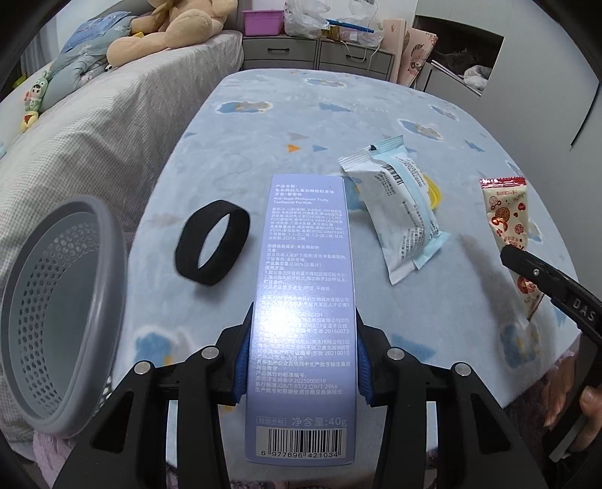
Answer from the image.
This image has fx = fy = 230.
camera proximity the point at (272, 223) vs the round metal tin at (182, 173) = not visible
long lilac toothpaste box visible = true
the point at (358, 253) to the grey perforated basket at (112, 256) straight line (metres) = 0.196
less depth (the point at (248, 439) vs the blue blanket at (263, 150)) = point at (248, 439)
